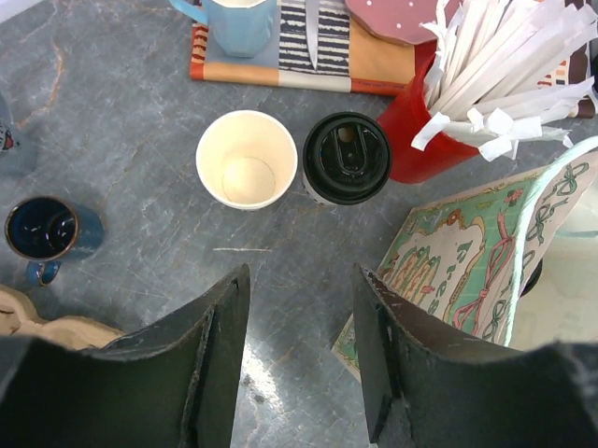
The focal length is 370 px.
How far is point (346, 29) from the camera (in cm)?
48.6
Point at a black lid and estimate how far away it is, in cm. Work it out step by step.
Location: (348, 159)
Edges: (347, 112), (347, 203)
Apparent size = 203 − 112 = 91 px
Physical size ≈ 8.7 cm
Depth = focal length × physical size ÷ apparent size = 370 × 8.7 ÷ 91 = 35.4 cm
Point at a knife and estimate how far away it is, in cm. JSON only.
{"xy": [310, 25], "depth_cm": 47.9}
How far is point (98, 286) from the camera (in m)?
0.42
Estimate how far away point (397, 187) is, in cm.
47.7
